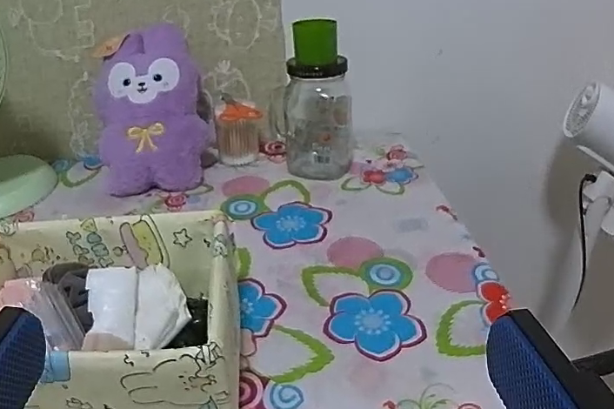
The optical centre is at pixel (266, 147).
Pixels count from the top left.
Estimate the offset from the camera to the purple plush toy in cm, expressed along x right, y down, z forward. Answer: (-12.9, -2.9, 62.8)
